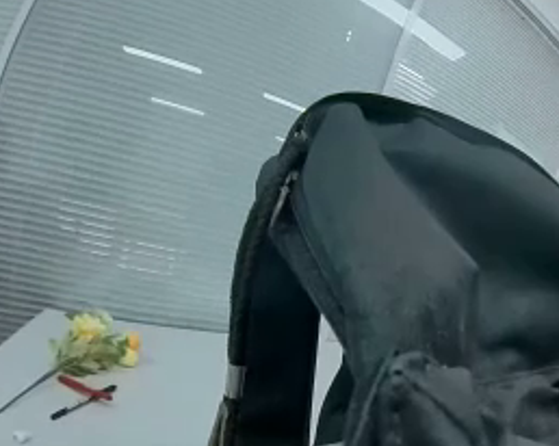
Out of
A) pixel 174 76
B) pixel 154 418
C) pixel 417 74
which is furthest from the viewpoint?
pixel 417 74

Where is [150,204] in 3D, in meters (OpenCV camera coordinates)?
(-0.342, -0.052, 0.940)

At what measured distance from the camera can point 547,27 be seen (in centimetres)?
112.1

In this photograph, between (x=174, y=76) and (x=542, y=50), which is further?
(x=542, y=50)

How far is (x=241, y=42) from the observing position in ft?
3.126

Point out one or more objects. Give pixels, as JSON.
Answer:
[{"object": "backpack", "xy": [430, 245]}]

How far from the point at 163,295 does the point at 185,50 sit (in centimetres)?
65.1

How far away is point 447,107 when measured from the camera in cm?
107.8

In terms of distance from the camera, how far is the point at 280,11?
964mm

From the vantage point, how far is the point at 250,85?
3.172 ft

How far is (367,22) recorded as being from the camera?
101.1 centimetres

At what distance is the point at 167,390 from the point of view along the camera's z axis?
606 millimetres

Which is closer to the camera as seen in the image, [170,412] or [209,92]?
[170,412]

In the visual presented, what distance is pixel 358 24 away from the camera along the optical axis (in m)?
1.008

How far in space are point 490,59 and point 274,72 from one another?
34.43 inches

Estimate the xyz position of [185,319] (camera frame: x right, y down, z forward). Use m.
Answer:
(-0.275, 0.261, 0.964)

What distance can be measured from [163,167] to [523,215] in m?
0.925

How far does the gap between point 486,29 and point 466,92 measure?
325 mm
